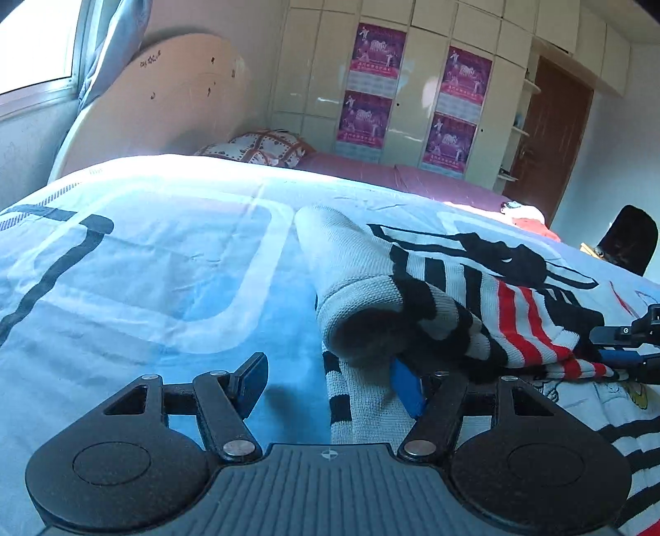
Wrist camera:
Operator: Tell me the distance between the camera and point (550, 74). No need to be exact. Don't use digits.
Robot: Two hundred three centimetres.
Operator: Given point (364, 39) and point (419, 118), return the one closer to the camera.
Robot: Point (364, 39).
Operator: Guess how far point (383, 160) is from the lens. No need to be exact. Don't use digits.
Robot: Two hundred fifty centimetres.
Operator: From the camera, how far is point (359, 109)? No need to be exact. Don't use digits.
Robot: Two hundred twenty-five centimetres.
Operator: Depth to point (285, 30), please. No need to be exact. Don't use digits.
Robot: One hundred eighty-five centimetres.
